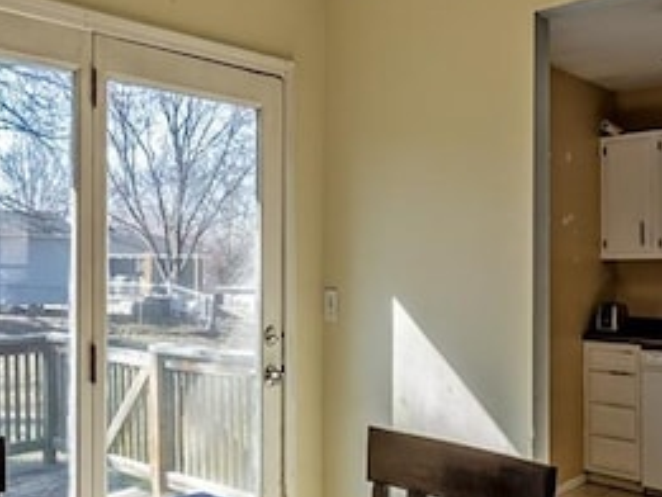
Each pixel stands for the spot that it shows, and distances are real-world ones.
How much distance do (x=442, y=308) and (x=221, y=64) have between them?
1.17 metres

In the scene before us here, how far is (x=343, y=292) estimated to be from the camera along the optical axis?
3.06 metres

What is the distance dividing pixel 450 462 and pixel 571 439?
3345 mm

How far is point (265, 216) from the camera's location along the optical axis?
2.92 metres

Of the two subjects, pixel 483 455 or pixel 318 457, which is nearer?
pixel 483 455

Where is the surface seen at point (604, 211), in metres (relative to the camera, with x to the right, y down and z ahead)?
(1.70, -0.23, 4.87)

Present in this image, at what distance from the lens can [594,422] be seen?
466 cm

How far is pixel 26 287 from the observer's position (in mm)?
2217

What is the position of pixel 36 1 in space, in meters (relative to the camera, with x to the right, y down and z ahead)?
(-0.85, -0.71, 2.18)

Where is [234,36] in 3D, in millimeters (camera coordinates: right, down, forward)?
(-354, -776, 2787)

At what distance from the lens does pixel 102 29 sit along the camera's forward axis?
7.73ft

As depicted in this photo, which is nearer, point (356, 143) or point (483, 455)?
point (483, 455)

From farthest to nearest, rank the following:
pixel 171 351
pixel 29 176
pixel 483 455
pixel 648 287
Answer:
1. pixel 648 287
2. pixel 171 351
3. pixel 29 176
4. pixel 483 455

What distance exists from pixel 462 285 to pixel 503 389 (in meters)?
0.37

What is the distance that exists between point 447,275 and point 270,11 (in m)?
1.20

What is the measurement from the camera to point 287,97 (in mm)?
2968

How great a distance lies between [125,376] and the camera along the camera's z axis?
249 cm

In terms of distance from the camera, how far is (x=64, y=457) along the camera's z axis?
7.58 ft

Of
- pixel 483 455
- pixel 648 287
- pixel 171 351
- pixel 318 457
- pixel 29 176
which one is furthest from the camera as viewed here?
pixel 648 287

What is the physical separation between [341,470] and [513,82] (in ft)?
5.30

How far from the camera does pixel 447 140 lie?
2.71 m

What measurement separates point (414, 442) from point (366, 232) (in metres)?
1.39
